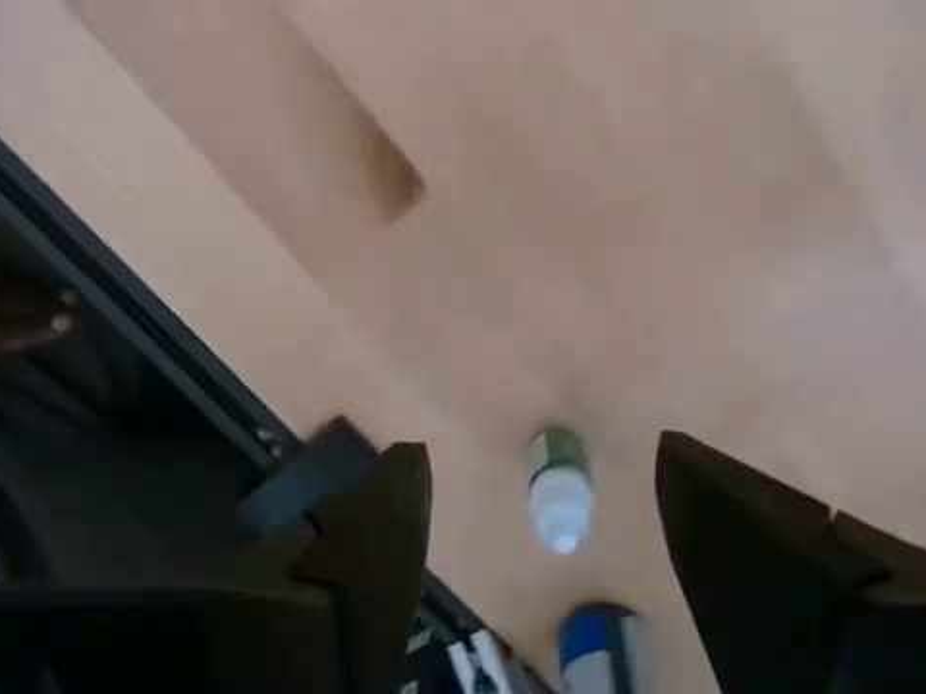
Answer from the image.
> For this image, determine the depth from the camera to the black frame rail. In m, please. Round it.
roughly 0.20 m
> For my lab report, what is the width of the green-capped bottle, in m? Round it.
roughly 0.02 m
